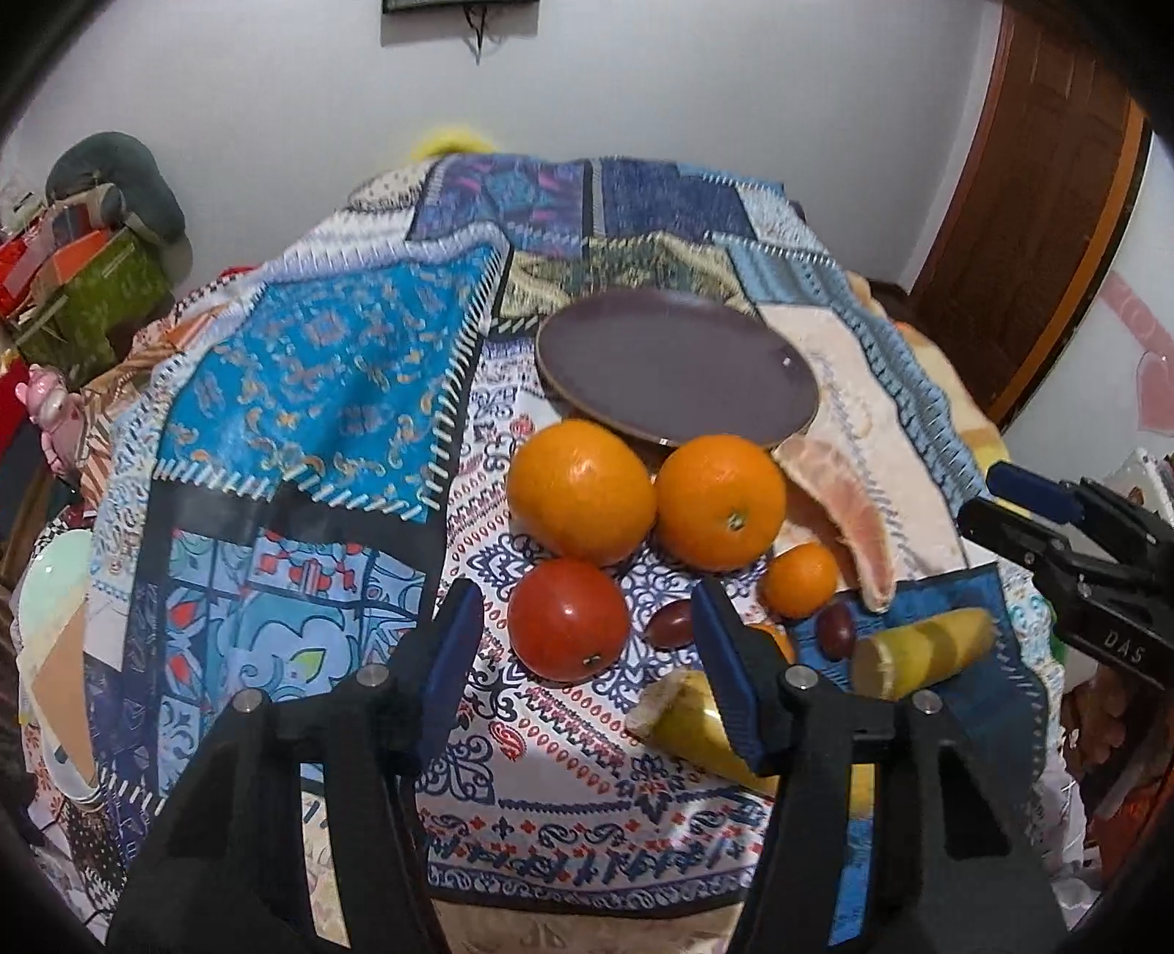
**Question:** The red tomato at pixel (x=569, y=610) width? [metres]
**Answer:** approx. 0.046 metres

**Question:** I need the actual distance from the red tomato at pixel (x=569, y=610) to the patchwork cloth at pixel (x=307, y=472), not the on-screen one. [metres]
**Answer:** approx. 0.152 metres

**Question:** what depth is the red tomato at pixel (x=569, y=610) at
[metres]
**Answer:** approx. 0.156 metres

